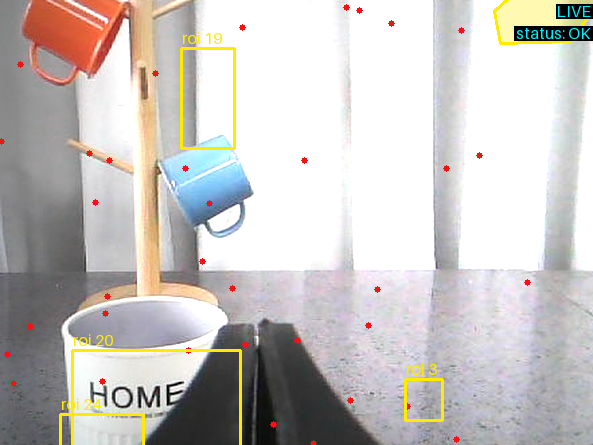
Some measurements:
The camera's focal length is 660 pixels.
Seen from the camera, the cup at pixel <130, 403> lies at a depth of 27.1 cm.
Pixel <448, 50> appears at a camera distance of 73.8 cm.
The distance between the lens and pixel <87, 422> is 27.7 cm.
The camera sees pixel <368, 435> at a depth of 7.8 cm.
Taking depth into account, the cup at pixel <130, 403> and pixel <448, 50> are 58.7 cm apart.
